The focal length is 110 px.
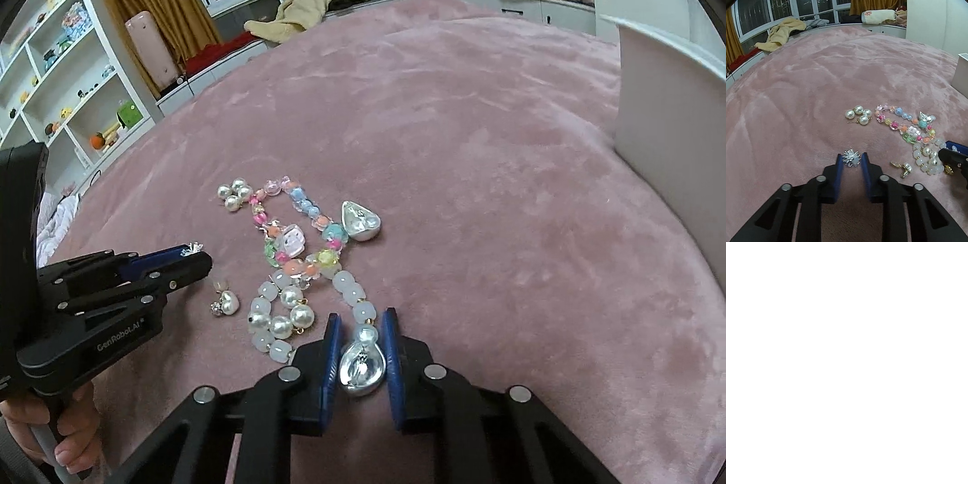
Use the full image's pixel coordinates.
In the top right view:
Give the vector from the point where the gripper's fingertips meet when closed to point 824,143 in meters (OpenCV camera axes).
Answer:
(-0.029, -0.018, -0.003)

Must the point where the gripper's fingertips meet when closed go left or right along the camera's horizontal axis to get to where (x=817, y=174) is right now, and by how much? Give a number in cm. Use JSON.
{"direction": "left", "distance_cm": 3.4}

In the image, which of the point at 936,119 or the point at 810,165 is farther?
the point at 936,119

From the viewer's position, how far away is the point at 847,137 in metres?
0.128

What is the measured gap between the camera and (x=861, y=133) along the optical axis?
130mm

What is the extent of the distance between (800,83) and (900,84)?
184 millimetres

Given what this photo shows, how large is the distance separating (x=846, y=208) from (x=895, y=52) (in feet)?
1.305

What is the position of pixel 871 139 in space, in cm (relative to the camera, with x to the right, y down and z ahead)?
(2.7, 2.1, 12.5)

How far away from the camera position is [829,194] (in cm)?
6.3

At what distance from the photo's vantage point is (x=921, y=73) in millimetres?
210

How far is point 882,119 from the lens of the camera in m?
0.140

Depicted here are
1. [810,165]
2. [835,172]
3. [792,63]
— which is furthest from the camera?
[792,63]

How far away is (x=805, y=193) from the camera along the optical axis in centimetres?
5.8

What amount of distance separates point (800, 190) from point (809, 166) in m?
0.043

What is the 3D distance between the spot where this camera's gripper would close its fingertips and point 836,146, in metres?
0.022

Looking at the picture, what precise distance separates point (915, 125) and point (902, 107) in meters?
0.032

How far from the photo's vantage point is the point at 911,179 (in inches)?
3.65

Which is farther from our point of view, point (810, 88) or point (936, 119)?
point (810, 88)

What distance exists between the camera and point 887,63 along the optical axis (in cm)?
23.2

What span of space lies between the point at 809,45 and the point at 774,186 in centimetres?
40.4

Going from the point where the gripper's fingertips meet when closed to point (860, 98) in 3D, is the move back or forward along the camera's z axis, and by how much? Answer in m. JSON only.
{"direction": "forward", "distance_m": 0.036}

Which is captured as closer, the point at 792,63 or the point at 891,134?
the point at 891,134

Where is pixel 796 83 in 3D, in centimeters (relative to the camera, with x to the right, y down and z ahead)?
(-9.5, -7.1, 19.4)

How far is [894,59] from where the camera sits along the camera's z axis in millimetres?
252

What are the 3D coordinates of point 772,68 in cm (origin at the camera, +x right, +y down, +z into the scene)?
(-20.7, -14.7, 24.1)

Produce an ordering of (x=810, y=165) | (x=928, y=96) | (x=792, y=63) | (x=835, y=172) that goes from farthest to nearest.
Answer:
1. (x=792, y=63)
2. (x=928, y=96)
3. (x=810, y=165)
4. (x=835, y=172)

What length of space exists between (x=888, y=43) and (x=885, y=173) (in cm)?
47.5
